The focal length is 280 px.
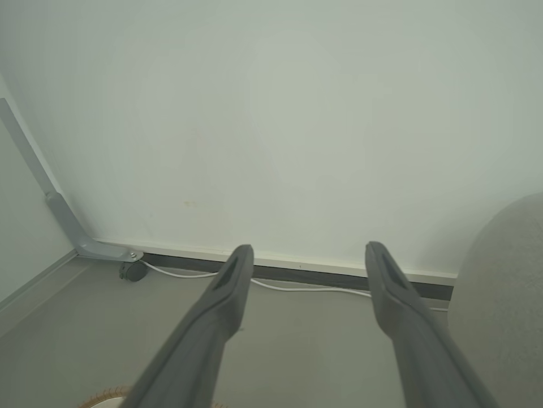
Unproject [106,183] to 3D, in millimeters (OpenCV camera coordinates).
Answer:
(-414, -49, 759)

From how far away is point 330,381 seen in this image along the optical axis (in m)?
0.467

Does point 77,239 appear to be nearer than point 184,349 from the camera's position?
No

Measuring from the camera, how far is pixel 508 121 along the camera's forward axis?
0.391 m

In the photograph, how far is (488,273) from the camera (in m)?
0.296

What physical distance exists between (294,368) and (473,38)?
603 mm

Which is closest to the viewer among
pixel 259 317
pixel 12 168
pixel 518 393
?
pixel 518 393

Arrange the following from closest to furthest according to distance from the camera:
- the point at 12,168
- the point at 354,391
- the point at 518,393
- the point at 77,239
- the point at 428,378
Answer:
the point at 428,378, the point at 518,393, the point at 354,391, the point at 12,168, the point at 77,239

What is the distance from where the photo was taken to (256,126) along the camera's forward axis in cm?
54.2

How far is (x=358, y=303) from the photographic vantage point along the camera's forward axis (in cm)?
61.6

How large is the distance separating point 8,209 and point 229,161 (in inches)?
21.74

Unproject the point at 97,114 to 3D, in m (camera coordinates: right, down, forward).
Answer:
(-0.371, -0.190, 0.654)

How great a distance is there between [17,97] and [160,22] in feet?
1.446

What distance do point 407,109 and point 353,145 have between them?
10.4 cm

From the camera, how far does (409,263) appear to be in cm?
57.9

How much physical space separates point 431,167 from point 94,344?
78.5 cm

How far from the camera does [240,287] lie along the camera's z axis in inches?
3.57

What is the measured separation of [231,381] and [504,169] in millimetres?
608

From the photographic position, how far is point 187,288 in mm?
748

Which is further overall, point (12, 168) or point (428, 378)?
point (12, 168)

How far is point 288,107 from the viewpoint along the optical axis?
503 millimetres

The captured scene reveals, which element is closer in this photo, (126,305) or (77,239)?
(126,305)

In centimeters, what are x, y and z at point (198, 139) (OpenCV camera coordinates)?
(-14.7, -13.0, 60.0)
